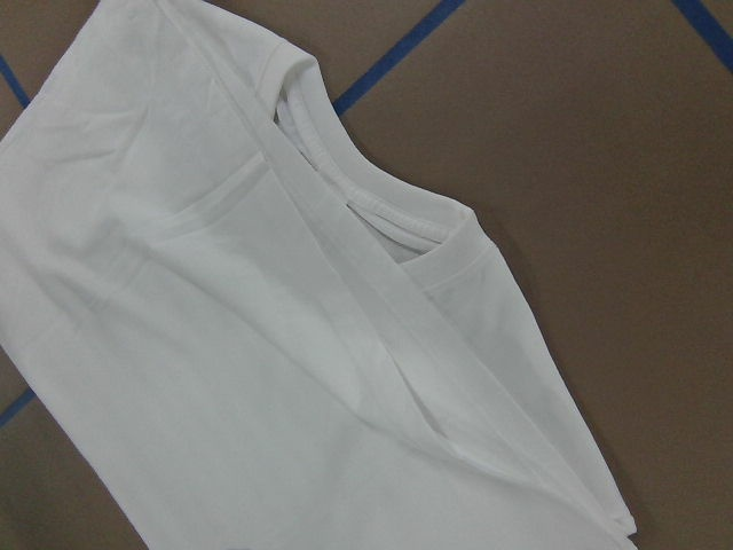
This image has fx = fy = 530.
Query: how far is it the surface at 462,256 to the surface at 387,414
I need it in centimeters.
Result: 11.7
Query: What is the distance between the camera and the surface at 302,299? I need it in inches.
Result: 14.4
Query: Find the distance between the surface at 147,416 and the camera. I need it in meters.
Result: 0.425
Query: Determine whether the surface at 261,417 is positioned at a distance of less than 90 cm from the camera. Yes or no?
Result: Yes.
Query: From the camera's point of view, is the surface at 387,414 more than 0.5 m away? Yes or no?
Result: No.
